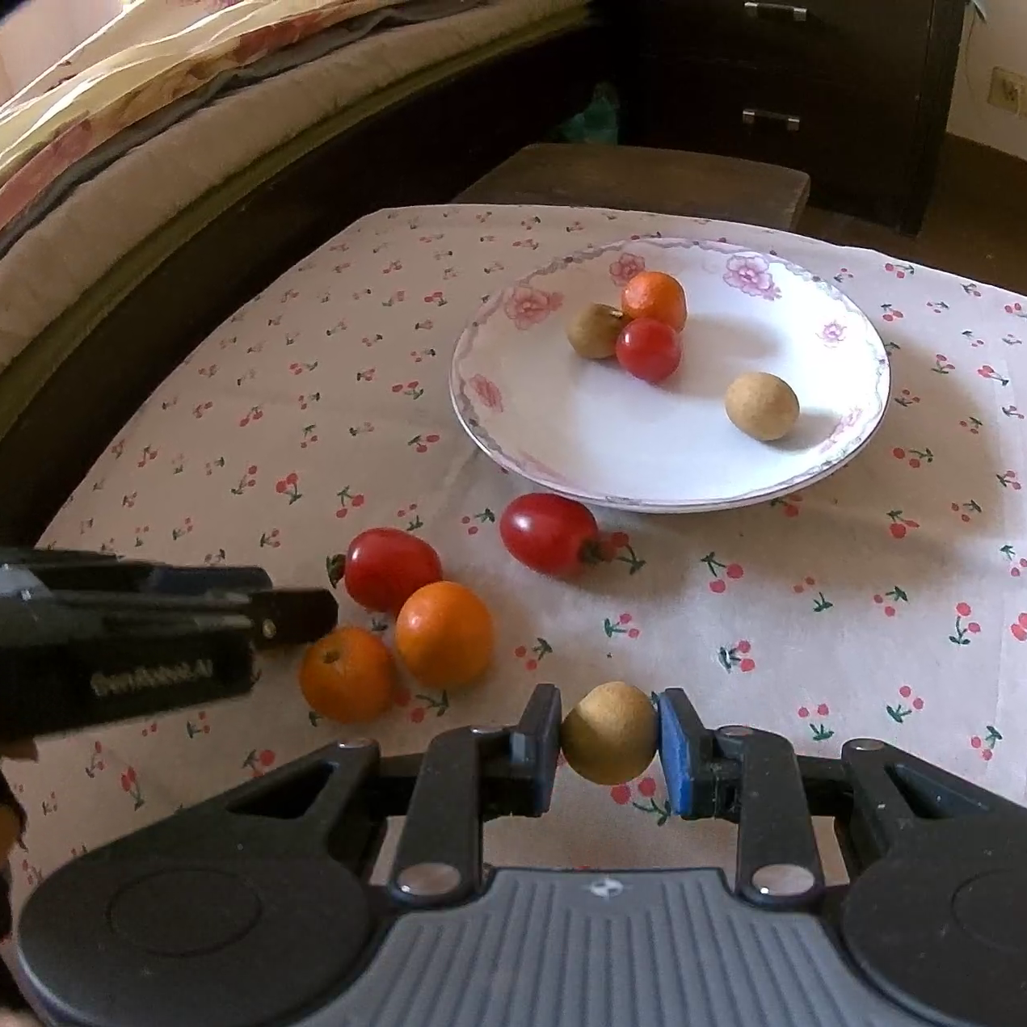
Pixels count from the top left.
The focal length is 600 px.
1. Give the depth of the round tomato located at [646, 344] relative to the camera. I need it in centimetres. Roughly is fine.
25 cm.
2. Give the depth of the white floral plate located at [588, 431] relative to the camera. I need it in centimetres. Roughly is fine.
25 cm.
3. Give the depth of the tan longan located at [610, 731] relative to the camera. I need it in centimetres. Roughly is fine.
13 cm.
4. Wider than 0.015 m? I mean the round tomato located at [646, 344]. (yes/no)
Yes.
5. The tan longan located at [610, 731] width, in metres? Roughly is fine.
0.02 m.
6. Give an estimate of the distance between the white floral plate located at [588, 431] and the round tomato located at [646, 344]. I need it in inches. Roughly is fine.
2 in.
